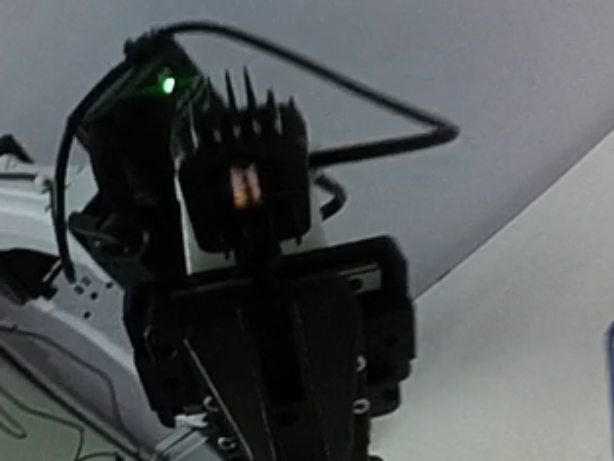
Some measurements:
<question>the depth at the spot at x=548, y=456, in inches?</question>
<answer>20.4 in</answer>
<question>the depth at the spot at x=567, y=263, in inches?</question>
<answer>26.1 in</answer>
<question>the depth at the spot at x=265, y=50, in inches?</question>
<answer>27.1 in</answer>
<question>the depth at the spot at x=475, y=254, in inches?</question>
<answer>31.0 in</answer>
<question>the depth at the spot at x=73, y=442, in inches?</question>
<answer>35.9 in</answer>
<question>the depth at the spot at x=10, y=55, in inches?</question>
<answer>26.2 in</answer>
